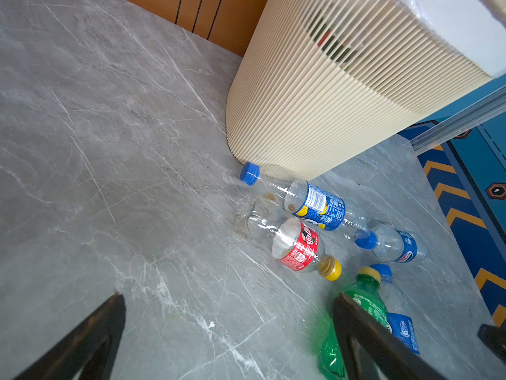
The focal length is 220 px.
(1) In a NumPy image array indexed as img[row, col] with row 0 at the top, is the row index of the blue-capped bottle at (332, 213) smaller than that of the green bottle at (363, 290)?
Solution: yes
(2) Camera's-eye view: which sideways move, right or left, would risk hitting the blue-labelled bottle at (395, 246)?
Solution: right
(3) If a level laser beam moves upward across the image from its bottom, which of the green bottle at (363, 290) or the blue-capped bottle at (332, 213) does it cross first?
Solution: the green bottle
